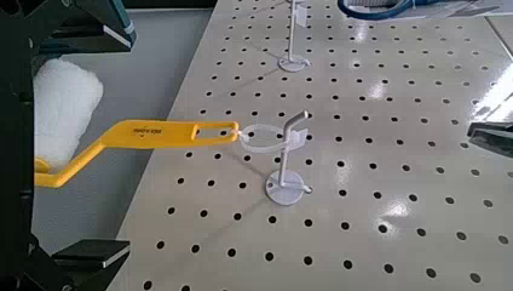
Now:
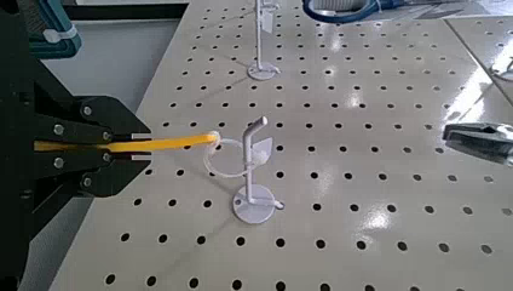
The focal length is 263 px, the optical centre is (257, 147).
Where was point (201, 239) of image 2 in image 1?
[237, 215]
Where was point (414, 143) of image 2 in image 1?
[439, 138]
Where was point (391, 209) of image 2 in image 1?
[412, 198]
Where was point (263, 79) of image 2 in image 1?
[293, 71]
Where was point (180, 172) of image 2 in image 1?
[218, 156]
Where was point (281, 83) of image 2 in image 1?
[311, 75]
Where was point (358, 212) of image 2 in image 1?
[381, 199]
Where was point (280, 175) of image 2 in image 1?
[308, 162]
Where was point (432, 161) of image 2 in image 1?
[456, 156]
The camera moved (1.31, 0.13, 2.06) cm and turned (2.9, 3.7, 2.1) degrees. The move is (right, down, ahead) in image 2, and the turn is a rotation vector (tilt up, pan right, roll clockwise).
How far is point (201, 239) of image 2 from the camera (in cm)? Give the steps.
In image 1: (237, 215)
Lens distortion: small
With the camera's turn undone = (237, 215) rotated by (-2.9, -3.7, -2.1) degrees = (222, 231)
Parallax in x = 222 - 201 = 21 px
Pixels from centre = 222 - 257 = -35 px
Depth = (focal length × move right - pixels from centre × move ahead) / parallax = (263 × 1.31 - (-35) × 2.06) / 21 = (344.53 - (-72.1)) / 21 = 416.63 / 21 = 19.8 cm
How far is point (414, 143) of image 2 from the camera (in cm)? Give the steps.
In image 1: (439, 138)
Lens distortion: small
With the camera's turn undone = (439, 138) rotated by (-2.9, -3.7, -2.1) degrees = (415, 145)
Parallax in y = 145 - 143 = 2 px, too small to triangulate
Estimated depth ≈ 24.1 cm
